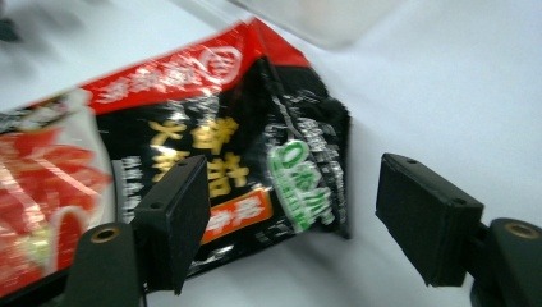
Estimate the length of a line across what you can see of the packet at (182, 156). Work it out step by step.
Physical span ≈ 13.6 cm
Endpoints: (75, 183), (348, 116)
Span in the image = sqrt((348 - 75)^2 + (183 - 116)^2) = 281 px
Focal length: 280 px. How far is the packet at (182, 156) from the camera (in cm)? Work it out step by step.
Distance from the camera = focal length * physical span / span in the image = 280 * 13.6 / 281 = 13.6 cm
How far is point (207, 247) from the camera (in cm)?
11.4
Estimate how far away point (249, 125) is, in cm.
12.9
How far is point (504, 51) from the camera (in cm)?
15.7
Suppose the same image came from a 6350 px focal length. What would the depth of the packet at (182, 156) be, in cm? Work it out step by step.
Distance from the camera = focal length * physical span / span in the image = 6350 * 13.6 / 281 = 307.3 cm
